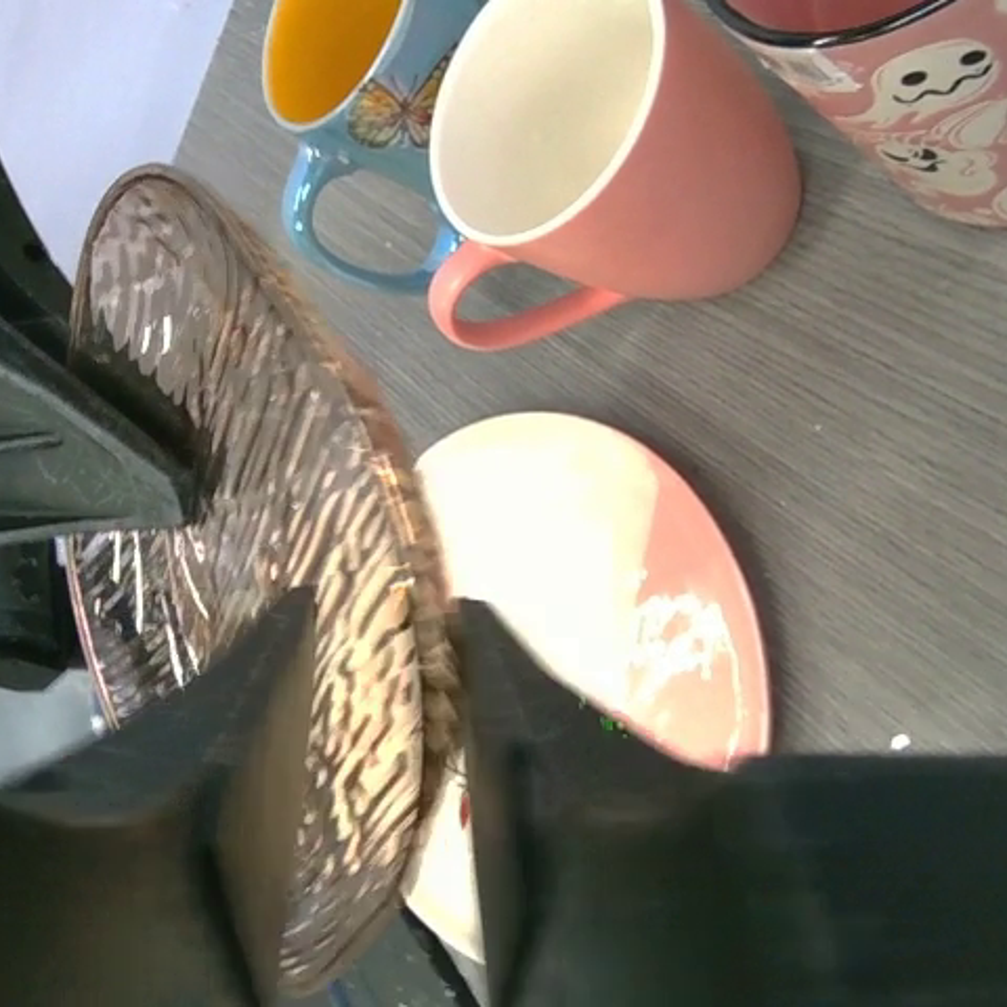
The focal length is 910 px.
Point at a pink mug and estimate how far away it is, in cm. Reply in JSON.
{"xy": [651, 116], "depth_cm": 21.9}
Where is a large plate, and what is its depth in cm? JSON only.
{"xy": [187, 305], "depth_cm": 18.1}
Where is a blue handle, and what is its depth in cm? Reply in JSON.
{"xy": [317, 168], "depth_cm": 32.5}
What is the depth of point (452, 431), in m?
0.403
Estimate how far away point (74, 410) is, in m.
0.202
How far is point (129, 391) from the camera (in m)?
0.212
